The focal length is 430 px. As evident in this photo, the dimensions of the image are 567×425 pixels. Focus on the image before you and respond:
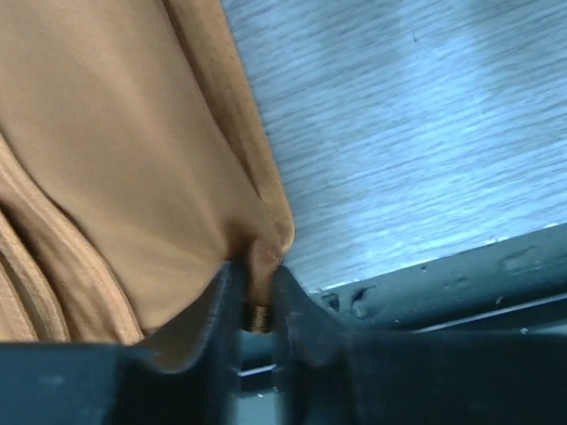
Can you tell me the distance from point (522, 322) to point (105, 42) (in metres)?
0.171

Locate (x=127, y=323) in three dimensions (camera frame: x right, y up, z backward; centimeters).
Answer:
(-5.8, -4.1, -15.3)

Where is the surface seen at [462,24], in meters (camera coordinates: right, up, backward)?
(0.048, 0.050, -0.116)

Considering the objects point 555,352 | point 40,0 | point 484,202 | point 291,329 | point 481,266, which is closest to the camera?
point 555,352

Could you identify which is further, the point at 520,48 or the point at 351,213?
the point at 351,213

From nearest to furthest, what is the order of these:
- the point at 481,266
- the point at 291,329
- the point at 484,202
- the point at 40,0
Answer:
the point at 291,329
the point at 40,0
the point at 484,202
the point at 481,266

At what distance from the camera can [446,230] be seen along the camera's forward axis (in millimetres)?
143

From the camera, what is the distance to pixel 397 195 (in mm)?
138

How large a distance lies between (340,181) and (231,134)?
3.7 centimetres

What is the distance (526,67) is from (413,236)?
0.059 meters

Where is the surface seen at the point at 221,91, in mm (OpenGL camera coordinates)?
(-18, 35, -123)

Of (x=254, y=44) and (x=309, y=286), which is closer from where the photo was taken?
(x=254, y=44)

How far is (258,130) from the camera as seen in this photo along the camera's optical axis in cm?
12.8

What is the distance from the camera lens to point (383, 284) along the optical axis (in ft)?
0.570

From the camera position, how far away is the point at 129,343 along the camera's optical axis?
0.156 meters

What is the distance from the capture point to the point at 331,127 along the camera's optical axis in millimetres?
129

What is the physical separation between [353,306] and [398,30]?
4.15 inches

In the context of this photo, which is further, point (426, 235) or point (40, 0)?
point (426, 235)

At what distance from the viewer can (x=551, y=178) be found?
13.5 cm

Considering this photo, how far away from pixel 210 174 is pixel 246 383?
3.97 inches

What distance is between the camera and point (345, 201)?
0.458 feet

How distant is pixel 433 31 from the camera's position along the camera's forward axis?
0.117m

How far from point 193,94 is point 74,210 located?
0.186 feet
